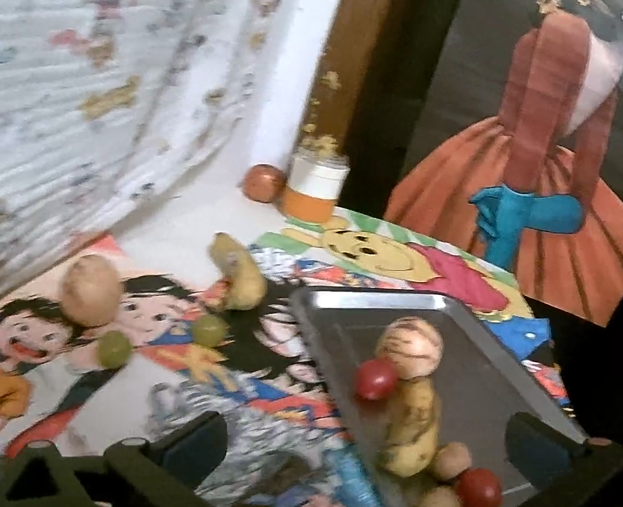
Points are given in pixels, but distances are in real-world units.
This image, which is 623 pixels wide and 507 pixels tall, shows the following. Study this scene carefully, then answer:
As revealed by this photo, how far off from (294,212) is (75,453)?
0.50 m

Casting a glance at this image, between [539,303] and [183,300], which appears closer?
[183,300]

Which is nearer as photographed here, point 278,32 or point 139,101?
point 139,101

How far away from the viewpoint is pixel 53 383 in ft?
0.78

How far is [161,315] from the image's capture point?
34.6 cm

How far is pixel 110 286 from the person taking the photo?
297mm

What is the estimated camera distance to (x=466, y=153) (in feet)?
2.80

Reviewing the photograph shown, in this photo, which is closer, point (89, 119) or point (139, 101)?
point (89, 119)

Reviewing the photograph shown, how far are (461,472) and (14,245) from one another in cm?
34.5

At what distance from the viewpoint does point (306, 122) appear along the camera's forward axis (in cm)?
70.1

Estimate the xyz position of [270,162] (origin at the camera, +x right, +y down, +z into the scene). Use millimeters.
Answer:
(-72, -158, 742)

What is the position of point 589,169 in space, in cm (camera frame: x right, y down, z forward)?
(57.5, -19.7, 77.7)

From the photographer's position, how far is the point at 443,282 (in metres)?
0.57

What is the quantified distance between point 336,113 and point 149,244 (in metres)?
0.39

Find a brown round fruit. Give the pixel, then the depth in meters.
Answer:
[90, 290], 0.284 meters

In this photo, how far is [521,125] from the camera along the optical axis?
0.80 m

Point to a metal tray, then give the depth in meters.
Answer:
[486,360], 0.394 meters

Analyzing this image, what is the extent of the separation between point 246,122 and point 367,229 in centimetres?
25.7

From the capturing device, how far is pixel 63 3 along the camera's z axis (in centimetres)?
22.2
